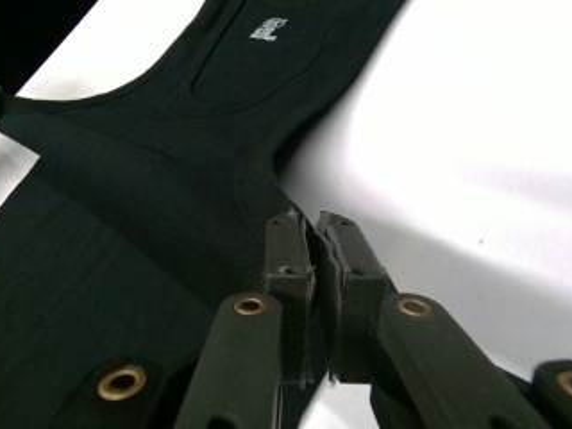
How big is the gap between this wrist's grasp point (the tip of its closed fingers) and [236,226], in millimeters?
79

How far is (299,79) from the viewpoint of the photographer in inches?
9.81

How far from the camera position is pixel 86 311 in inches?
9.07

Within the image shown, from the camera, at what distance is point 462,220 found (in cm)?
16.2

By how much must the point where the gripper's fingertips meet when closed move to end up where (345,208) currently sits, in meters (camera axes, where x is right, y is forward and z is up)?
(0.025, 0.078, 0.010)

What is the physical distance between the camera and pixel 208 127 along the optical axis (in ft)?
0.849

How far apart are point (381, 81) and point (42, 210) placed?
28.8 cm

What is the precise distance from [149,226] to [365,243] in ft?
0.599

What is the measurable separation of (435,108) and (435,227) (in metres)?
0.067

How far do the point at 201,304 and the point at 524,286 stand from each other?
0.459 feet

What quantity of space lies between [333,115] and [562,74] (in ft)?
0.350

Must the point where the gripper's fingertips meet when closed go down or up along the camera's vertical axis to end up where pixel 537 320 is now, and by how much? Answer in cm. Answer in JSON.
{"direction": "down", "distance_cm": 2.9}

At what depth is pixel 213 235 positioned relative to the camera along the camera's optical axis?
19.1 centimetres

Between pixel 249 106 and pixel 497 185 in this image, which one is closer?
pixel 497 185

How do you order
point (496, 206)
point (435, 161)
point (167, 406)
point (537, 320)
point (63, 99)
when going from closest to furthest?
point (167, 406) → point (537, 320) → point (496, 206) → point (435, 161) → point (63, 99)

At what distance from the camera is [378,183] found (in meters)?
0.189

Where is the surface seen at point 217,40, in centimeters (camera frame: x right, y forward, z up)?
(-5.8, 32.3, 14.7)

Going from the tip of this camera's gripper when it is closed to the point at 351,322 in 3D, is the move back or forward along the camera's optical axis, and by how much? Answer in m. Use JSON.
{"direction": "back", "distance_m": 0.037}

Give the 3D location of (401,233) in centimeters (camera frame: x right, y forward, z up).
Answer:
(5.0, 17.1, -0.8)

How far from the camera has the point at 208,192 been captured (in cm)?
21.1

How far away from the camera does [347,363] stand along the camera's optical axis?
7.7 cm

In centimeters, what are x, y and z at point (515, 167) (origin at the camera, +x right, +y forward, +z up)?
(9.4, 16.3, 2.0)

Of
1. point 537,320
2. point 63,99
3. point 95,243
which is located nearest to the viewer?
point 537,320

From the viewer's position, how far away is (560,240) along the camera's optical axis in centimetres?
14.3

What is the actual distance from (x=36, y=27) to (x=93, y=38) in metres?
0.194

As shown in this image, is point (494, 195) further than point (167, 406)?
Yes

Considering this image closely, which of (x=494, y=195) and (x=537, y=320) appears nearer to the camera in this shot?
(x=537, y=320)
